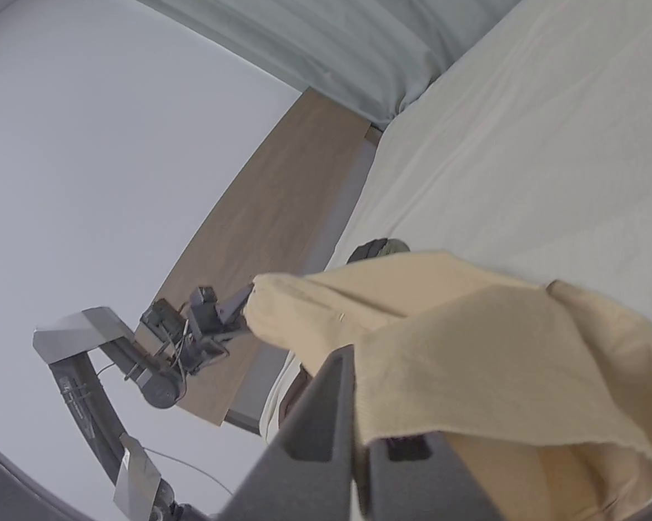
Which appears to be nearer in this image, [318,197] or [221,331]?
[221,331]

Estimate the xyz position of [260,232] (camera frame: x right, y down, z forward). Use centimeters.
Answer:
(-25.1, -10.2, 110.3)

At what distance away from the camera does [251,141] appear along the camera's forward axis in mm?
1243

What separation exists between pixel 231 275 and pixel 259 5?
1.198 meters

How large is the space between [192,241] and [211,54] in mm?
1044

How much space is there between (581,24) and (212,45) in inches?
64.97

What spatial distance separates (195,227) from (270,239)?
30.3 cm

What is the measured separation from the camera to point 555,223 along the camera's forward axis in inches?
11.19

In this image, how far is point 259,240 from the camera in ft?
3.593

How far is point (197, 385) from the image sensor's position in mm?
928

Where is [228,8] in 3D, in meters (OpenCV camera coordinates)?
(-0.519, -1.184, 1.033)

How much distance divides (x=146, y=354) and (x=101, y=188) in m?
0.940

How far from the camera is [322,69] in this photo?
122.4 cm

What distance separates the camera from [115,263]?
966mm

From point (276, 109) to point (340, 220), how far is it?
0.670 metres

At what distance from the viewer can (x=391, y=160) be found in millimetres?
1031

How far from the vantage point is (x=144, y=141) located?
107.6 cm

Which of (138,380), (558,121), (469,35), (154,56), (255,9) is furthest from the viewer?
(154,56)

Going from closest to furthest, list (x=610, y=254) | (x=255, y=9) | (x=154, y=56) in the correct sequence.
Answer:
(x=610, y=254)
(x=255, y=9)
(x=154, y=56)

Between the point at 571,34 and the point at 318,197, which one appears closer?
the point at 571,34

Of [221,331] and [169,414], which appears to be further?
[169,414]

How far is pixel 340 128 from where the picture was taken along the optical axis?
1322 mm

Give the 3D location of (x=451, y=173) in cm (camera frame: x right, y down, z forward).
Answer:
(27.6, -18.6, 57.7)
